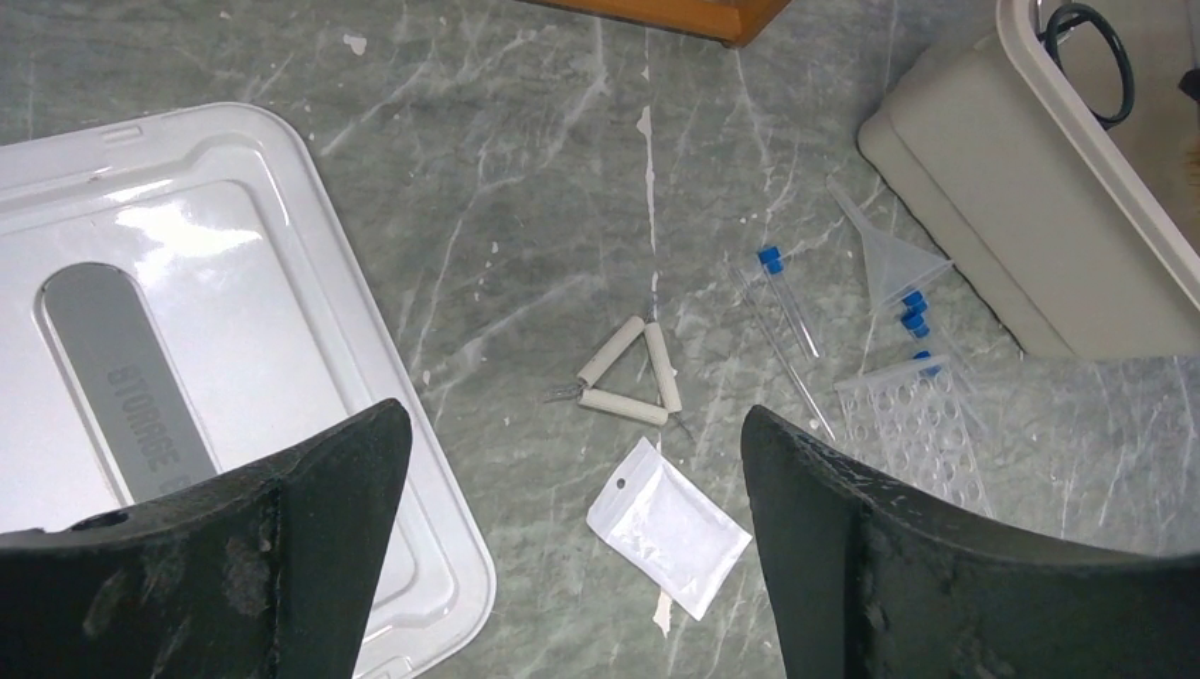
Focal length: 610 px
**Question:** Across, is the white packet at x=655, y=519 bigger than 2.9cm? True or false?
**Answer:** true

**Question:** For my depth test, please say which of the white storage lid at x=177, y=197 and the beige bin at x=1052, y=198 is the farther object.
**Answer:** the beige bin

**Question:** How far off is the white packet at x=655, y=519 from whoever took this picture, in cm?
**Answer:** 35.2cm

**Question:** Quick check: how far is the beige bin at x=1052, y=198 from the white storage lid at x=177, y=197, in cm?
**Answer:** 49.3cm

